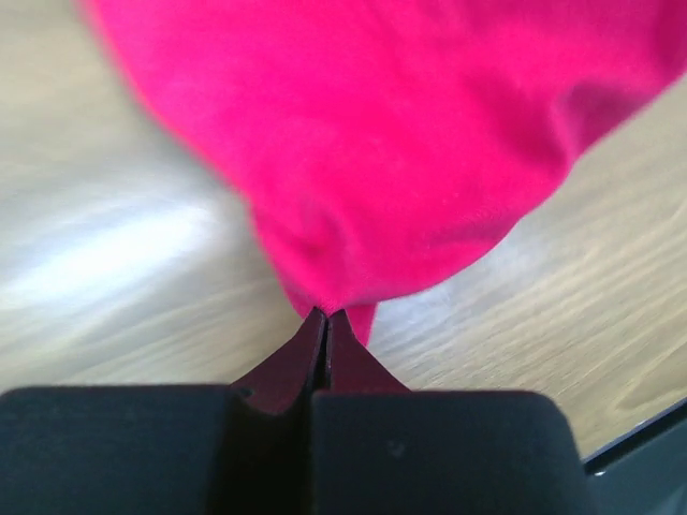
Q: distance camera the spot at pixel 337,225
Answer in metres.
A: 0.183 metres
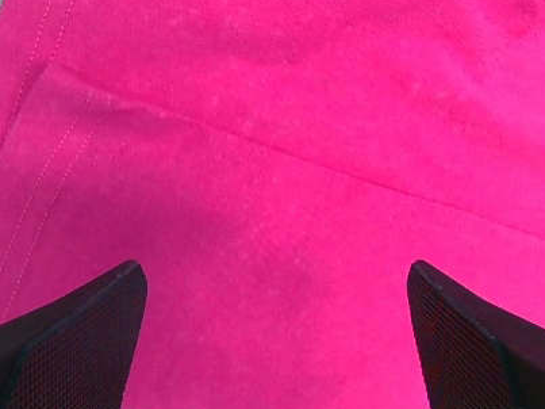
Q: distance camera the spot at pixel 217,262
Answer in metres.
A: 0.216 metres
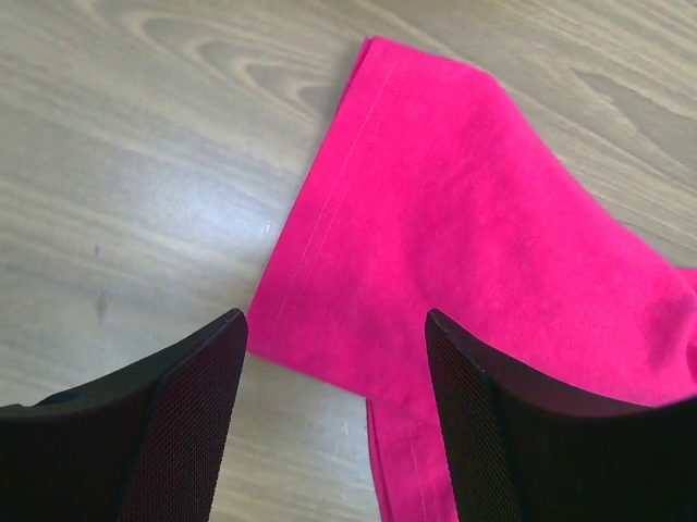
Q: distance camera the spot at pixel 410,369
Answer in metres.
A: 0.213 metres
